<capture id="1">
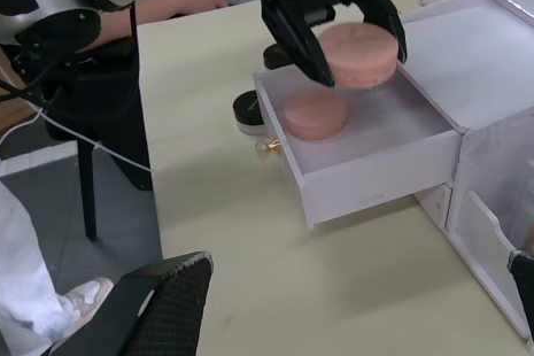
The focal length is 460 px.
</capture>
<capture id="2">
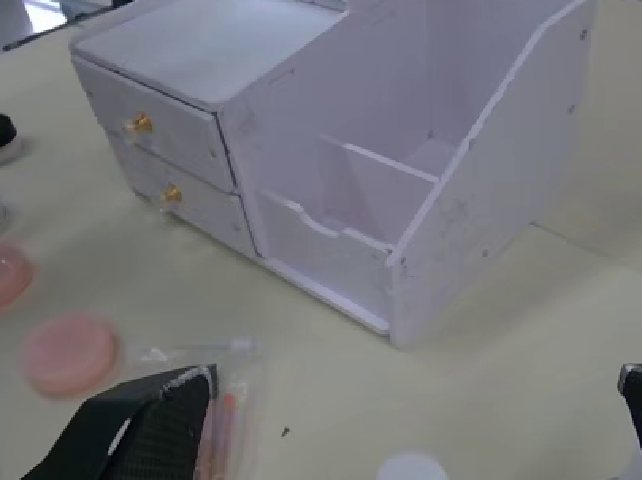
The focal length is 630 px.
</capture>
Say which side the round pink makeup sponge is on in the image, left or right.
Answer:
left
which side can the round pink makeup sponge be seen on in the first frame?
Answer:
right
